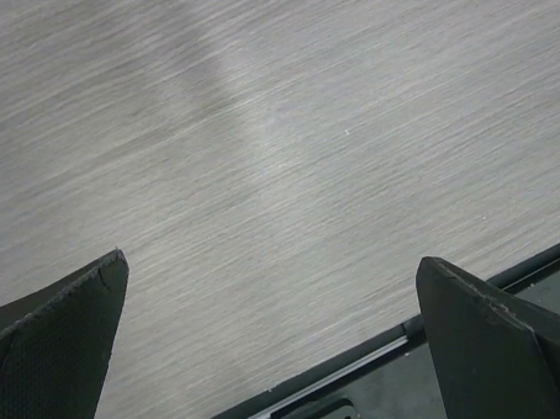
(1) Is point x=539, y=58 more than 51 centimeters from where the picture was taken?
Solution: no
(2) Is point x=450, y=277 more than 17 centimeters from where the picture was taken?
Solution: no
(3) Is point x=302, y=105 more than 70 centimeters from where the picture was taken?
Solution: no
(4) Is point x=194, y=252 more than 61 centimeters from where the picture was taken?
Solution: no
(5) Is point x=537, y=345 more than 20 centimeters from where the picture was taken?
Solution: no
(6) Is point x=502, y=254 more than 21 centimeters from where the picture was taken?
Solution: yes
